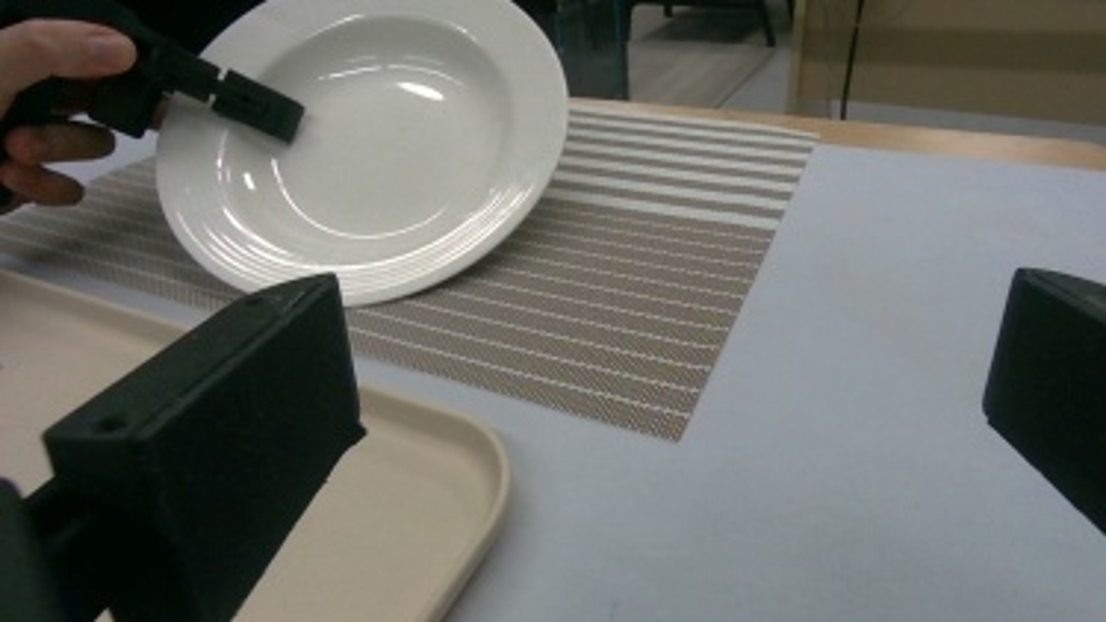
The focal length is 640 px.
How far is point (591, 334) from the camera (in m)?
0.27
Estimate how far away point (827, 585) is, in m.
0.17
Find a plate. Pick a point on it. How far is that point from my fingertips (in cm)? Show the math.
Where the fingertips would meet: pixel (675, 343), depth ≈ 11.2 cm
Plate: pixel (367, 122), depth ≈ 35.6 cm
Ahead = object depth − fingertip depth = 35.6 − 11.2 = 24.4 cm
Right of the fingertips ≈ -15.2 cm
Down from the fingertips ≈ -10.9 cm
Total distance = √(ahead² + right² + down²) = √(24.4² + (-15.2)² + (-10.9)²) = 30.7 cm
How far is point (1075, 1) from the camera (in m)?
1.22
